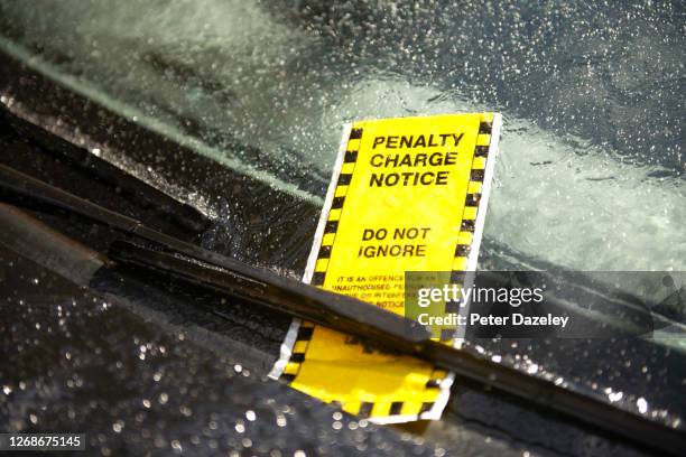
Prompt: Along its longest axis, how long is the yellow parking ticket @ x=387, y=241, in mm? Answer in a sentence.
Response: The estimate for the length of the yellow parking ticket @ x=387, y=241 is 215 millimetres.

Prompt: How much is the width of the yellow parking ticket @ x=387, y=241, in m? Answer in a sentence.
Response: A gripper closing on the yellow parking ticket @ x=387, y=241 needs an opening of about 0.107 metres.

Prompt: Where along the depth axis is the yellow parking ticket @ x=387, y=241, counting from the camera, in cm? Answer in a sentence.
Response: The yellow parking ticket @ x=387, y=241 is at a depth of 92.1 centimetres.

